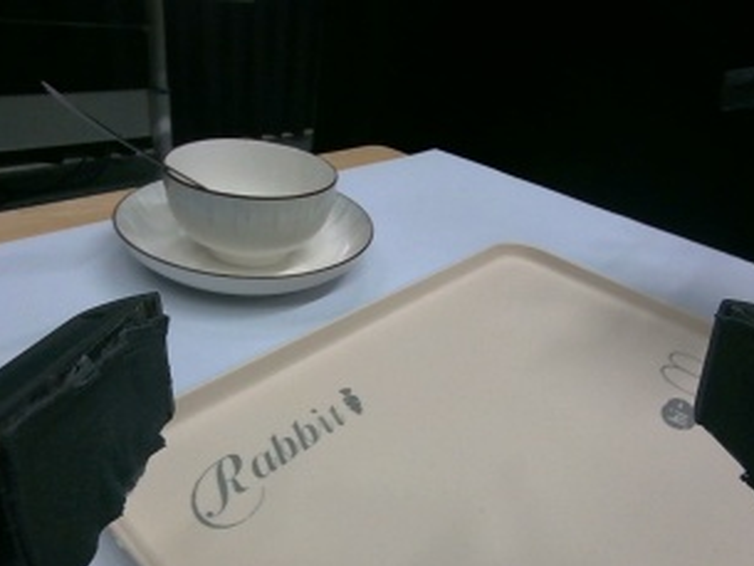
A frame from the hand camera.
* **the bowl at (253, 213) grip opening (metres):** 0.102
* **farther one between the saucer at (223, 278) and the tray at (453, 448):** saucer
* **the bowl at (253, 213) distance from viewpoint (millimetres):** 322
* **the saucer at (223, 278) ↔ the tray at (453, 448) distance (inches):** 6.4
